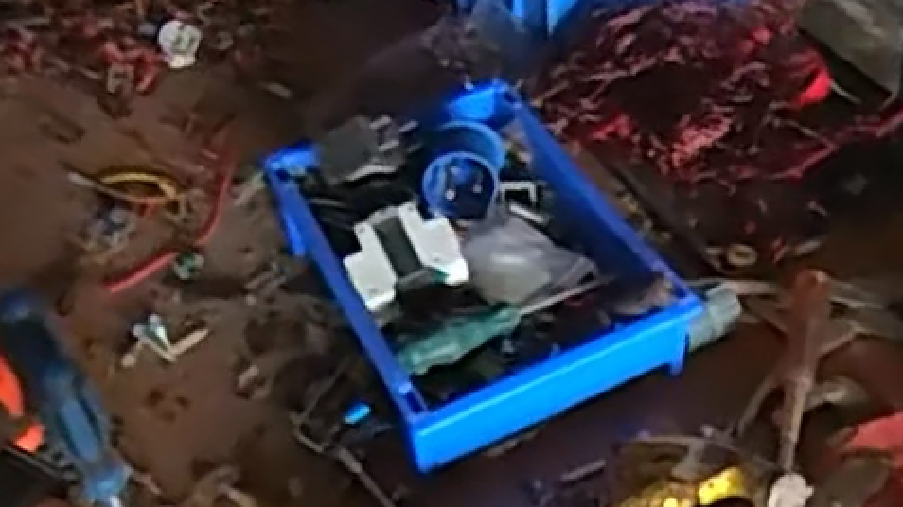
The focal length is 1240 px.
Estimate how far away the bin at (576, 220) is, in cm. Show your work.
Edge pixels: (399, 426), (699, 300)
Actual span ≈ 24.4 cm
Apparent span = √((699 − 399)² + (426 − 300)²) = 325 px
Distance = focal length × actual span ÷ apparent span = 1240 × 24.4 ÷ 325 = 93.1 cm
